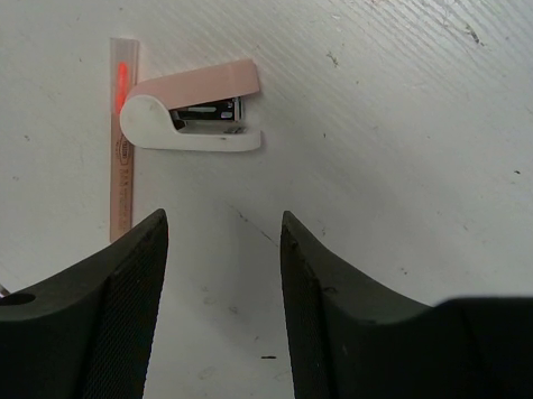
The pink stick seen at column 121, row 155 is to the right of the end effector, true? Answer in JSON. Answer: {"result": false}
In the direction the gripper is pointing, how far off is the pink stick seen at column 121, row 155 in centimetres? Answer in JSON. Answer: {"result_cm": 7.3}
